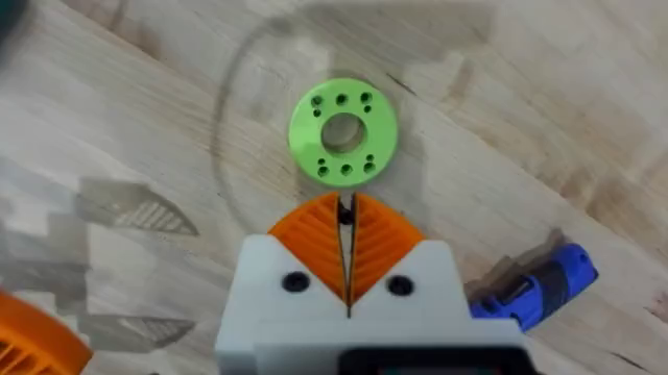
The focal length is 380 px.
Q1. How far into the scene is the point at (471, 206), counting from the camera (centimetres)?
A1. about 35.4 cm

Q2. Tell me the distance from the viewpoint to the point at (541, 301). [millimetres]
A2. about 349 mm

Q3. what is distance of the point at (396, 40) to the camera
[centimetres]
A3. about 30.2 cm

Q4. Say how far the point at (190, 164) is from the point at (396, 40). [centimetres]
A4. about 19.9 cm

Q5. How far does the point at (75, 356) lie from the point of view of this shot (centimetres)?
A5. about 19.2 cm

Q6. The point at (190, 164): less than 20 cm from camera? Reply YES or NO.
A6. NO

